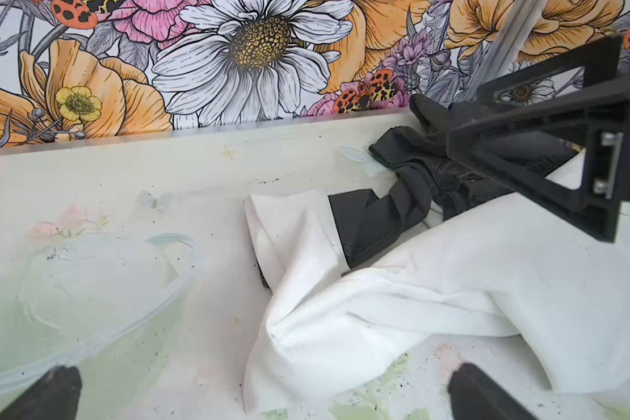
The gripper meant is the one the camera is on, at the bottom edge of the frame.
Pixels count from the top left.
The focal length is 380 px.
Quick one: fingertip distance to the white cloth at (503, 272)? -> Approx. 35.3 centimeters
